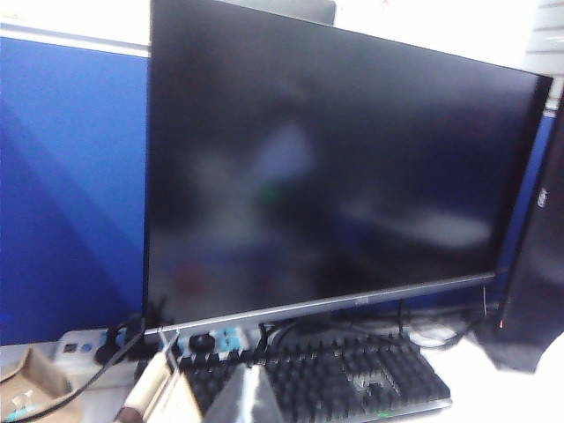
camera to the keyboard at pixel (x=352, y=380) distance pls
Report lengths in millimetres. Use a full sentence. Looking through the camera, the keyboard at pixel (x=352, y=380) is about 572 millimetres away.
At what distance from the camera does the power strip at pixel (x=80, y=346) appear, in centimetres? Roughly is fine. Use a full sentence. Measured from the camera, the power strip at pixel (x=80, y=346) is 59 centimetres away.
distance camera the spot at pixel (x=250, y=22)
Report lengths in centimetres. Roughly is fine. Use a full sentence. The camera is separated from the spot at pixel (x=250, y=22) by 40 centimetres.
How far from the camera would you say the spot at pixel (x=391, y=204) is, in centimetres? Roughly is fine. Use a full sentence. The spot at pixel (x=391, y=204) is at a depth of 56 centimetres.
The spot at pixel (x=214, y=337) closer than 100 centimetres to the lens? yes
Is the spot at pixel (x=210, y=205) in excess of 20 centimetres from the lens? yes
